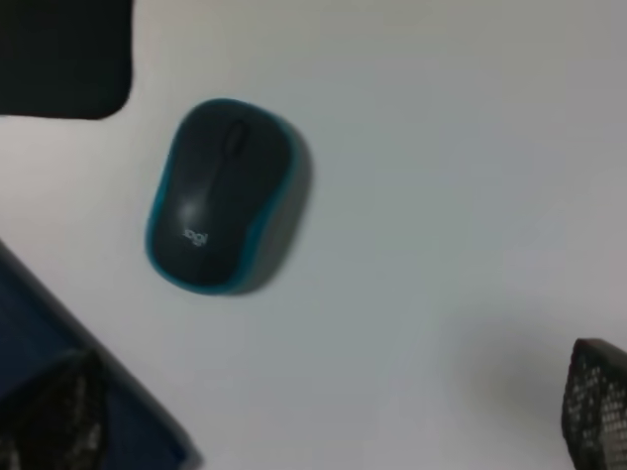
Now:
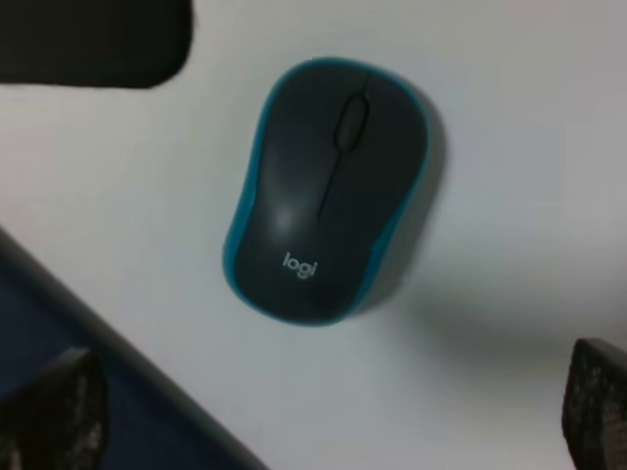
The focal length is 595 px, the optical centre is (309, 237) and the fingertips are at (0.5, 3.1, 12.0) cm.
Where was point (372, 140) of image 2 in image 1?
[249, 151]
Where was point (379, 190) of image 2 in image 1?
[253, 186]
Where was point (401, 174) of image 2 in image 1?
[270, 176]
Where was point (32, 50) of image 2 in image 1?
[23, 92]
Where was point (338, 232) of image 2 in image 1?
[223, 213]
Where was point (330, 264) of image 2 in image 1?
[217, 235]
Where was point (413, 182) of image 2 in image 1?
[279, 184]
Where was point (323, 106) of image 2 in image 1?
[215, 128]
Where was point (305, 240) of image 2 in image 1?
[199, 217]
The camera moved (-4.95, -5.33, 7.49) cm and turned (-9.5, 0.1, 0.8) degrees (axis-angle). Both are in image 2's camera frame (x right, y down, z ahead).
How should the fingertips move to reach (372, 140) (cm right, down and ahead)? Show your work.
In image 1: (249, 151)
Lens distortion: small
Corrected for the turn = (249, 151) rotated by (9.5, -0.1, -0.8) degrees = (244, 48)
Disparity in x = 244 - 372 = -128 px
Pixels from centre = 244 - 309 = -65 px
Depth = (focal length * move right - pixels from centre * move ahead) / disparity = (595 * (-4.95) - (-65) * 7.49) / (-128) = (-2945.25 - (-486.85)) / (-128) = -2458.4 / (-128) = 19.2 cm
Right of the camera = (x - centre x) * depth / focal length = (372 - 309) * 19.2 / 595 = 2.0 cm
Down from the camera = (y - centre y) * depth / focal length = (140 - 237) * 19.2 / 595 = -3.1 cm
Offset = (right, down, depth) - fingertips = (2.0, -3.1, 19.2) - (0.5, 3.1, 12.0) = (1.5, -6.2, 7.2) cm
Between the fingers? no
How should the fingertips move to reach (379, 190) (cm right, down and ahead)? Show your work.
In image 1: (253, 186)
Lens distortion: small
Corrected for the turn = (253, 186) rotated by (9.5, -0.1, -0.8) degrees = (249, 85)
Disparity in x = 249 - 379 = -130 px
Pixels from centre = 249 - 309 = -60 px
Depth = (focal length * move right - pixels from centre * move ahead) / disparity = (595 * (-4.95) - (-60) * 7.49) / (-130) = (-2945.25 - (-449.4)) / (-130) = -2495.85 / (-130) = 19.2 cm
Right of the camera = (x - centre x) * depth / focal length = (379 - 309) * 19.2 / 595 = 2.3 cm
Down from the camera = (y - centre y) * depth / focal length = (190 - 237) * 19.2 / 595 = -1.5 cm
Offset = (right, down, depth) - fingertips = (2.3, -1.5, 19.2) - (0.5, 3.1, 12.0) = (1.8, -4.6, 7.2) cm
Between the fingers? no
